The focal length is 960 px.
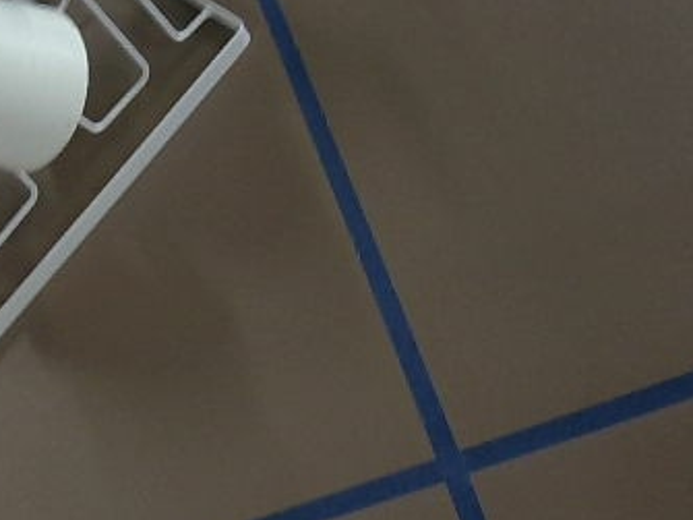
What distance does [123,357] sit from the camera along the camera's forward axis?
1.485 ft

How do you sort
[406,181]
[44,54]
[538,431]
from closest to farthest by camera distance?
[44,54] → [538,431] → [406,181]

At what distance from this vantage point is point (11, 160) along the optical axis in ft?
1.273

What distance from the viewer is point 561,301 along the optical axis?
0.427m

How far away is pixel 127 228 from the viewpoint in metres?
0.472

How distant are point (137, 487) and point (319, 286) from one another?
0.404 ft

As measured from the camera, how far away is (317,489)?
421mm

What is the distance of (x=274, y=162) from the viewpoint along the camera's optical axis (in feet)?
1.536

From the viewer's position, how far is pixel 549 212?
1.441 feet

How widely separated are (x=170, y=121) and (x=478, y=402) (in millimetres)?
203

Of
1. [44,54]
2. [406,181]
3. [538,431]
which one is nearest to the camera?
[44,54]

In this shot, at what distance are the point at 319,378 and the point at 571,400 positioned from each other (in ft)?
0.350

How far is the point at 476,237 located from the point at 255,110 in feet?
0.417

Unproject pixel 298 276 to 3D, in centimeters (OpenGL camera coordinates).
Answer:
(-2.2, -0.8, -45.0)

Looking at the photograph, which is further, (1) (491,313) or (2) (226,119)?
(2) (226,119)

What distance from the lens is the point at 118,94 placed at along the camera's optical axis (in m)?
0.488

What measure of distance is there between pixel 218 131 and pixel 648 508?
256 mm

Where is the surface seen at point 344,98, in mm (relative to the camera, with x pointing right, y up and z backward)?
(-1, 79, -472)

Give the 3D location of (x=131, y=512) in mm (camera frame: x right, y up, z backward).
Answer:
(-97, -114, -430)

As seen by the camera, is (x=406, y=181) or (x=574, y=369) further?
(x=406, y=181)

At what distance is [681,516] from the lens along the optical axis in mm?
396

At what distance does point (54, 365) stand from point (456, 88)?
0.235m

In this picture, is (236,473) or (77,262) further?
(77,262)
